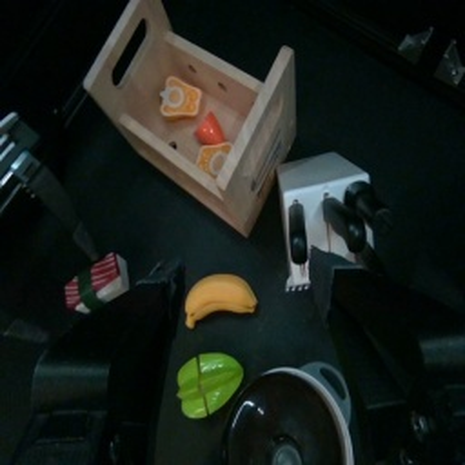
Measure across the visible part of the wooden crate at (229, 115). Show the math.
Real size ≈ 23.8 cm
Opposite edges: (99, 58), (286, 151)
Apparent size = √((286 - 99)² + (151 - 58)²) = 209 px
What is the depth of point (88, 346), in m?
0.08
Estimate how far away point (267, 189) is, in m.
0.37
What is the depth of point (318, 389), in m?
0.26
